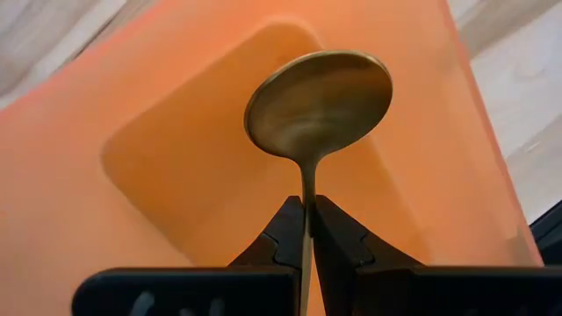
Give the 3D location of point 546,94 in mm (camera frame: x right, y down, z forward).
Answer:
(136, -34, 146)

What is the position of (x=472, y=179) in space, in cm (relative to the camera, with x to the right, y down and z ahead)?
(10.4, 1.0, 15.4)

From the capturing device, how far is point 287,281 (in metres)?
0.03

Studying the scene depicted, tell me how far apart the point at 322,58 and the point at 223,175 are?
0.241 feet

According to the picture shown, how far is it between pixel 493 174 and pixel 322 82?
13.1 cm

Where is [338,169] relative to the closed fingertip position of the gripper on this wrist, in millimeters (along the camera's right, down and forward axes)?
(17, -15, 31)

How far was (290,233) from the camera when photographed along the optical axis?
0.239ft

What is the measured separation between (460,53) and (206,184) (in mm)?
133

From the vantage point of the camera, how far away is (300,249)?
6.5cm

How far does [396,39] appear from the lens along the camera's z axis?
12.6 cm

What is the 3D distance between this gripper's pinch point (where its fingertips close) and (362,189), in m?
0.05

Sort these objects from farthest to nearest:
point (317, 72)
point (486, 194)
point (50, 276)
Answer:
point (486, 194) > point (50, 276) > point (317, 72)

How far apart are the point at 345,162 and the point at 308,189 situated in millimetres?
47

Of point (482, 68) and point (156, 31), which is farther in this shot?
point (482, 68)

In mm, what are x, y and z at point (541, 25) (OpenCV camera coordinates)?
(123, -64, 134)

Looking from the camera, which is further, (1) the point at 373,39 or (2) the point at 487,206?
(2) the point at 487,206

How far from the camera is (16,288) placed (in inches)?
5.21

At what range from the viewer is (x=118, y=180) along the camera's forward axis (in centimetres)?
12.4

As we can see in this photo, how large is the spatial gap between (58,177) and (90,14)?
6.8 centimetres

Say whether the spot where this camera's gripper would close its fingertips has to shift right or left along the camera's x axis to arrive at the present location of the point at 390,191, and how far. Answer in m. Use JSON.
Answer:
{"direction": "right", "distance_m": 0.046}

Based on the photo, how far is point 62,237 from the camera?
5.05 inches

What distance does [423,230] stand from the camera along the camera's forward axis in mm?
160

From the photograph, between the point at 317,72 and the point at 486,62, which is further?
the point at 486,62

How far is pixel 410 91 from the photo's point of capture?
134mm

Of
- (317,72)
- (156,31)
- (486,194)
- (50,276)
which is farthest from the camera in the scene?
(486,194)

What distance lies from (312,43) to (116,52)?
78 mm

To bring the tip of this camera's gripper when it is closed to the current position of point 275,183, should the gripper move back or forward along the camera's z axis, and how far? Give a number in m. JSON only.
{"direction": "forward", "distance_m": 0.027}
